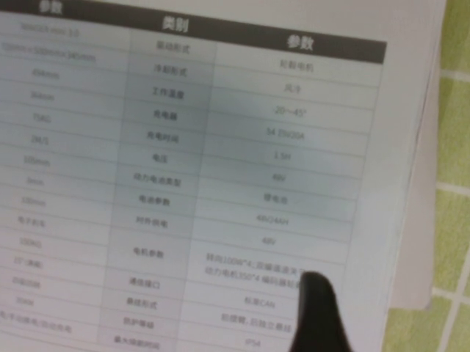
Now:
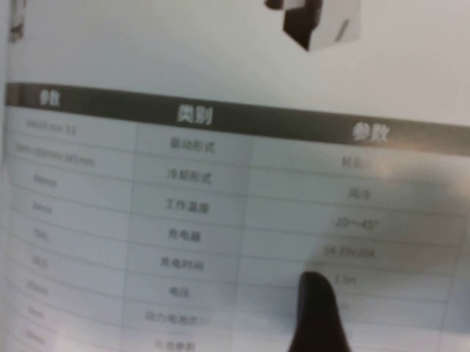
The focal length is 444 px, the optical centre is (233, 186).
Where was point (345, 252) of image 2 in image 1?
[283, 136]
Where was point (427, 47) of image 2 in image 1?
out of view
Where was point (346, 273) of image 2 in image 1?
[283, 152]
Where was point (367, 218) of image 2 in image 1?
[299, 110]
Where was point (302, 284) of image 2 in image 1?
on the gripper
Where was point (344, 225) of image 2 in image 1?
[282, 116]
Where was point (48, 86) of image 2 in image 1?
out of view
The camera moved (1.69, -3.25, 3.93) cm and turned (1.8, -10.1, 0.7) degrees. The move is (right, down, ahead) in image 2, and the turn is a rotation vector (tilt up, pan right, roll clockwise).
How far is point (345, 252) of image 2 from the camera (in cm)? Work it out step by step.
Same point in image 1: (283, 136)
Lens distortion: small
With the camera's turn undone = (283, 136) rotated by (-1.8, 10.1, -0.7) degrees = (364, 147)
Disparity in y = 147 - 252 = -105 px
Pixels from centre = 147 - 186 = -39 px
Depth = (focal length * move down - pixels from centre * move ahead) / disparity = (444 * (-3.25) - (-39) * 3.93) / (-105) = (-1443 - (-153.27)) / (-105) = -1289.73 / (-105) = 12.3 cm
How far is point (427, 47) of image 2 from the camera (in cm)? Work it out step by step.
Same point in image 1: out of view, so can't triangulate
Depth: about 11.6 cm
